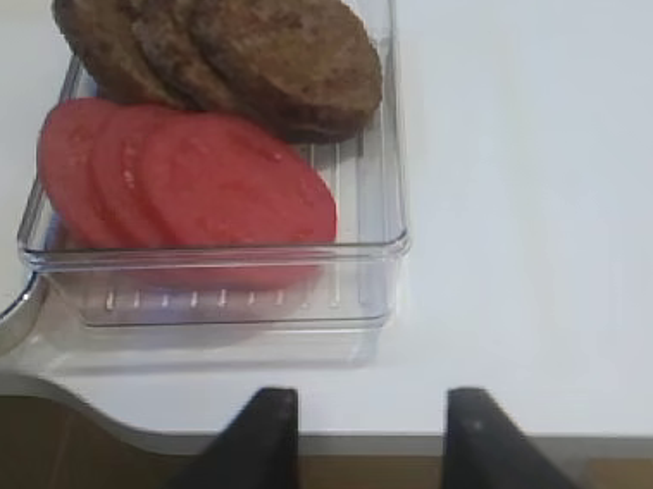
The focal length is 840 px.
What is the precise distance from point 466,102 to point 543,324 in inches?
5.07

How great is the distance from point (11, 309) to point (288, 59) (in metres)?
0.151

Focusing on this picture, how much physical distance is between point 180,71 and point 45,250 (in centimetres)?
9.9

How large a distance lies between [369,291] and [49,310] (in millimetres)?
124

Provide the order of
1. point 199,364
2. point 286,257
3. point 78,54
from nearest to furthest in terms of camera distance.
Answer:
point 286,257, point 199,364, point 78,54

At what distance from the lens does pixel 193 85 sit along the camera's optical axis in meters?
0.349

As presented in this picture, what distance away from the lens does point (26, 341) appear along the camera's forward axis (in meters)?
0.324

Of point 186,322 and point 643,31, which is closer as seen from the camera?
point 186,322

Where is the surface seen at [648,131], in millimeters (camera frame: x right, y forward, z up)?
(148, 384, 52)

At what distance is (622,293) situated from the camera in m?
0.327

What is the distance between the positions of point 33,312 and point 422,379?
0.147 m

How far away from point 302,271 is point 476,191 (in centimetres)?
9.6

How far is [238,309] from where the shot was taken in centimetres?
32.0

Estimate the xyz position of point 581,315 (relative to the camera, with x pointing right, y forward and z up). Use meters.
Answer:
(0.099, 0.322, -0.028)

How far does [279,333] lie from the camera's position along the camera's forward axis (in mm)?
323

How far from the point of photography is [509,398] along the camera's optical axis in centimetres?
30.1

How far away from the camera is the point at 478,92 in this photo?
0.406 m

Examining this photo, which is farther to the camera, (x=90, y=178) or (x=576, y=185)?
(x=576, y=185)

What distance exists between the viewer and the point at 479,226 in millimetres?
352

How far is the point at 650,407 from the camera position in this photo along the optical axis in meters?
0.295

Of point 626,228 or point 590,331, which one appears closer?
point 590,331

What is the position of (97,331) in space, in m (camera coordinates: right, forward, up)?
(-0.087, 0.327, -0.033)

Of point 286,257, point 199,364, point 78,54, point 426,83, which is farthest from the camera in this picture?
point 426,83
